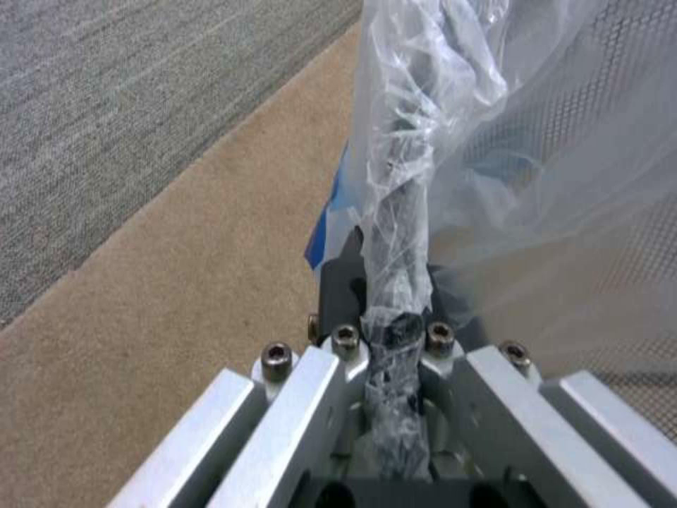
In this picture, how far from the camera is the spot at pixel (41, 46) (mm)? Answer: 460 mm
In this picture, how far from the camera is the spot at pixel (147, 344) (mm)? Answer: 413 mm
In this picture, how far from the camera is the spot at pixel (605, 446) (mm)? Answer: 70 mm
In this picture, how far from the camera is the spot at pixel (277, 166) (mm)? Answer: 553 mm
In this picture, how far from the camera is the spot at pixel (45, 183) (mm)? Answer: 427 mm
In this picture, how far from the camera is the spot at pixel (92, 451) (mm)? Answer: 370 mm
